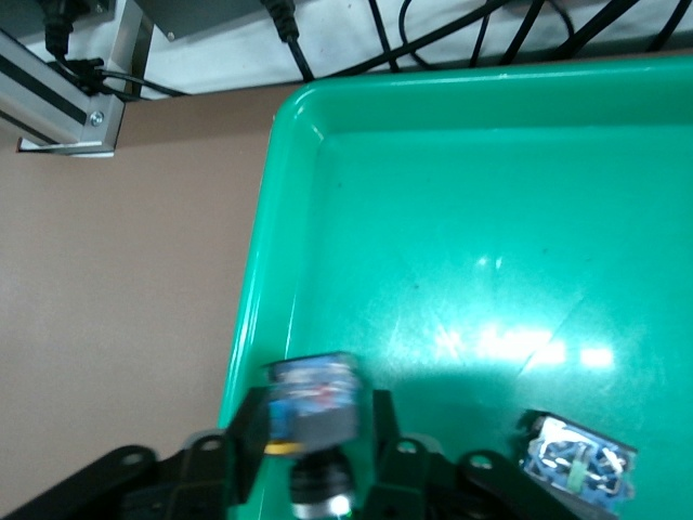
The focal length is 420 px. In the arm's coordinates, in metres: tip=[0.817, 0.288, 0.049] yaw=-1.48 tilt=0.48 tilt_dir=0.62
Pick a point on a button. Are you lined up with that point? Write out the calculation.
Button: pixel (315, 404)
Where the gripper would land: (330, 412)
Error right in the image ≈ -0.007 m
Error up in the image ≈ 0.004 m
Image right, in the arm's axes = (cos(yaw), sin(yaw)) = (cos(-1.48), sin(-1.48)) = (0.091, -0.996)
Image up, in the arm's axes = (-sin(yaw), cos(yaw)) = (0.996, 0.091)
Move = error right × image right + error up × image up = -0.007 × (0.091, -0.996) + 0.004 × (0.996, 0.091) = (0.003, 0.007) m
Goal = tip + move = (0.817, 0.288) + (0.003, 0.007) = (0.820, 0.295) m
Length of the move = √(0.003² + 0.007²) = 0.008 m
Lined up (within 0.02 m)? 0.008 < 0.02, so yes
